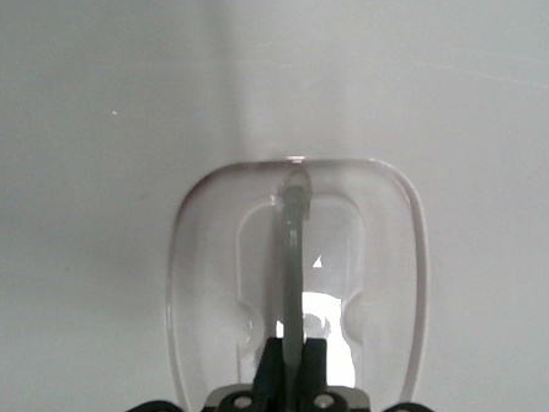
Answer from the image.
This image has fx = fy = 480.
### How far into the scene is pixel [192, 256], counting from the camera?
0.190 metres.

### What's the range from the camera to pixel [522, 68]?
0.179 metres.

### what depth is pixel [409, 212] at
0.192 metres.

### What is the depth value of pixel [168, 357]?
0.194 metres.

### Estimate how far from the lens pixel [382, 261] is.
0.196 metres.

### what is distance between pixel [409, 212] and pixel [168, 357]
0.113 metres.

